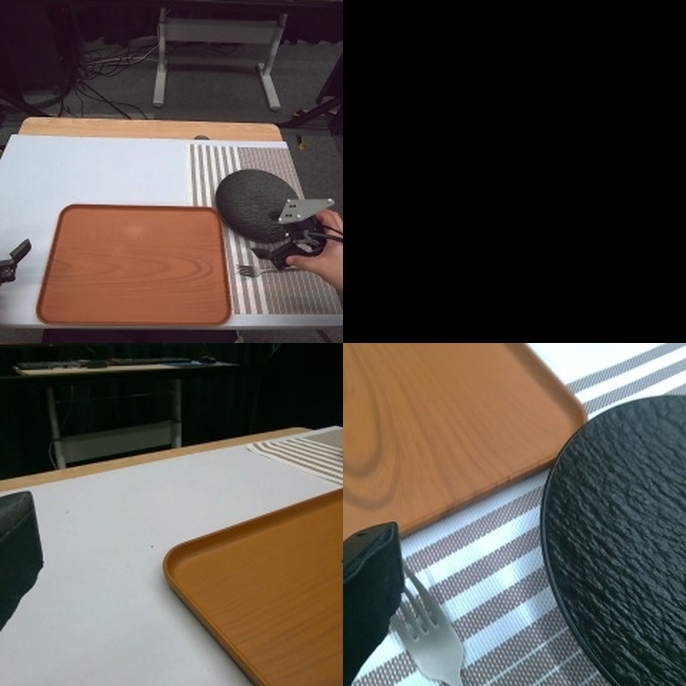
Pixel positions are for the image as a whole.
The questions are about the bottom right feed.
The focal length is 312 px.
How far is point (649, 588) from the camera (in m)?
0.166
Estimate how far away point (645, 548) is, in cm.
17.7
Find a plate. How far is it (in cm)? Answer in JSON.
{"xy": [656, 499], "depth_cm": 19.2}
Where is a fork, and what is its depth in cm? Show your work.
Location: (430, 643)
Endpoints: (401, 645), (445, 614)
Span in the image = √((445 − 401)² + (645 − 614)²) = 54 px
True span ≈ 2.6 cm
Distance from the camera = focal length × true span / span in the image = 312 × 2.6 / 54 = 15.0 cm
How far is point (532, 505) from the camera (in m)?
0.198
